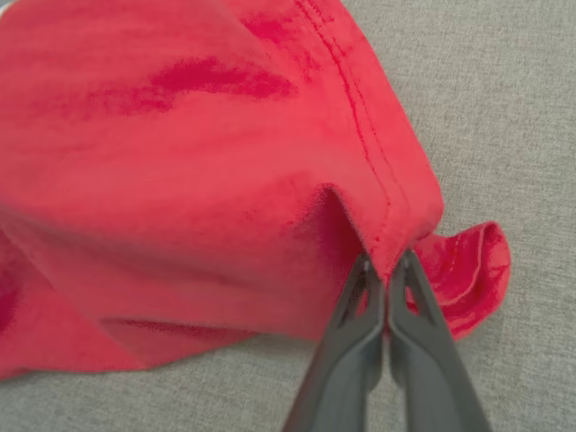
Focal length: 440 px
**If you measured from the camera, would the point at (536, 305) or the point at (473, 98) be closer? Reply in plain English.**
The point at (536, 305) is nearer the lens.

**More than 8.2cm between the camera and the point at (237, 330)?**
Yes

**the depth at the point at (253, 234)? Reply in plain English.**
11.4cm.

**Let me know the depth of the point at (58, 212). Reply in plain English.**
The depth is 12.7cm.

